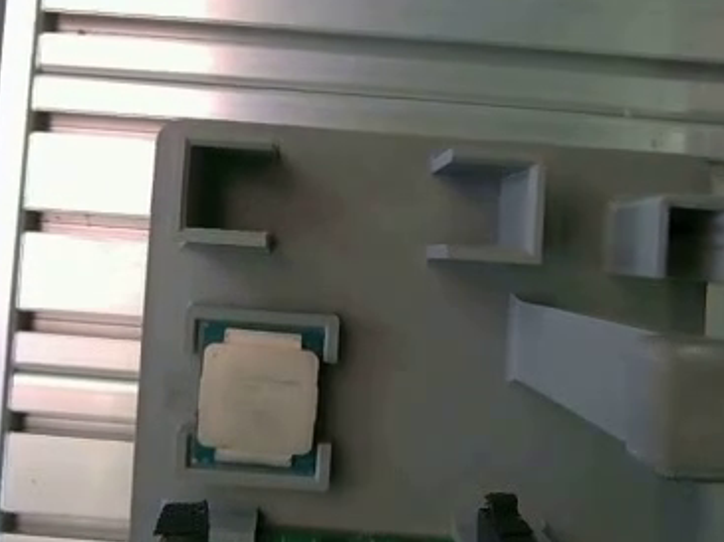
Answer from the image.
Q1. depth check: the tall grey wedge at (645, 392) beyond the cpu at (258, 400)? Write 1 for yes and 0 for no.
A1. 0

Q2. What's the camera's distance to point (546, 233)? No need to be exact.
A2. 31 cm.

Q3. what is distance of point (290, 537) to the camera
No need to be exact.
A3. 30 cm.

